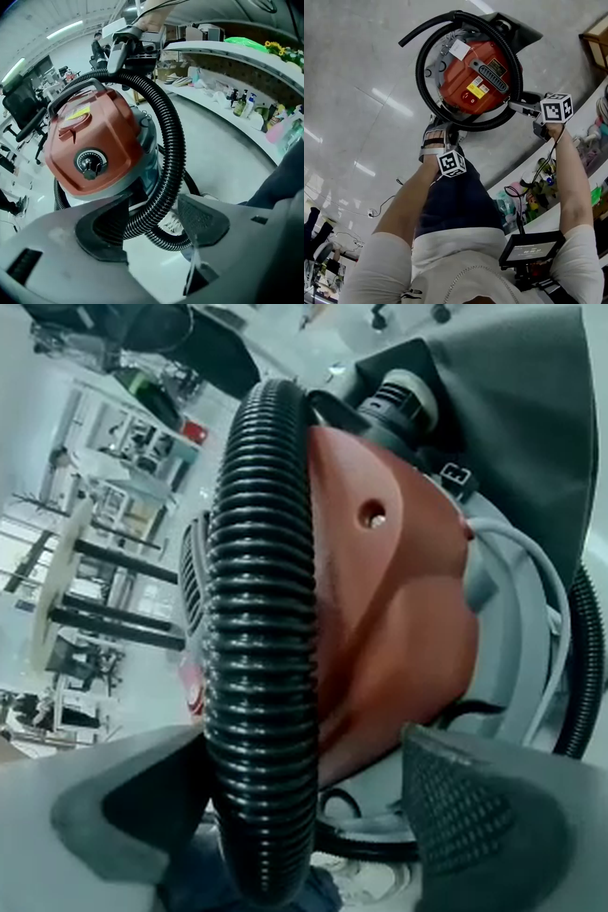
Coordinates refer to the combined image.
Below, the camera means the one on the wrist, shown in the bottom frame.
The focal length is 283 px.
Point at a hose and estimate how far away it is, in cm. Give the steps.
Location: (261, 630)
Opposite edges: (206, 641), (315, 641)
Size in the image = 315 - 206 = 109 px
True size: about 3.8 cm
Distance from the camera = focal length * true size / size in the image = 283 * 3.8 / 109 = 9.9 cm
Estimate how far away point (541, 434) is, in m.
0.154
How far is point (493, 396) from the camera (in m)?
0.158
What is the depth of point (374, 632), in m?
0.116
